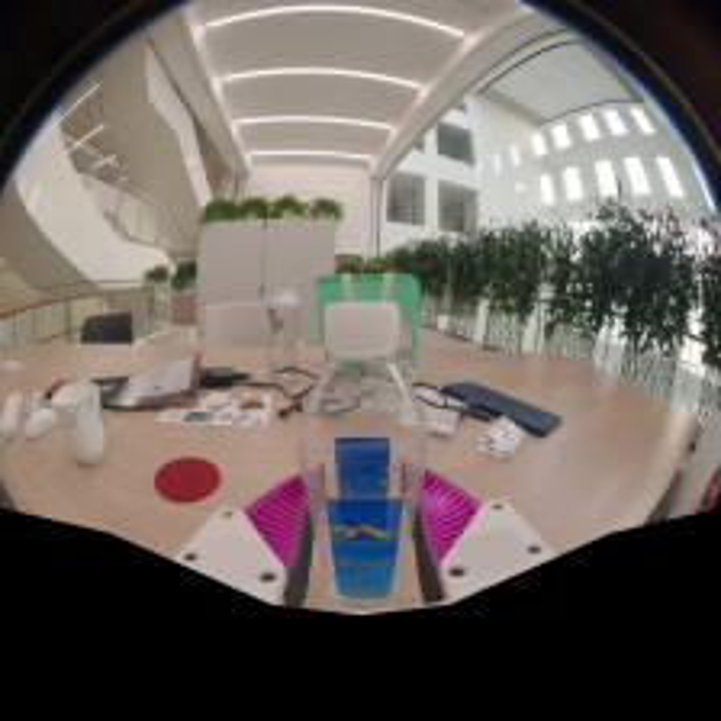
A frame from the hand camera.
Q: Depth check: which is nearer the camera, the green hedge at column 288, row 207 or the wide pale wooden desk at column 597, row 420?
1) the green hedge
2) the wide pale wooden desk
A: 2
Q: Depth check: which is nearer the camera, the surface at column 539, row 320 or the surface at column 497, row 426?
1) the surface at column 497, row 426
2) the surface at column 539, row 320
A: 1
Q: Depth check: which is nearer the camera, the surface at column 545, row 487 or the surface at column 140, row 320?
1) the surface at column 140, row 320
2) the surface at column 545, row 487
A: 2
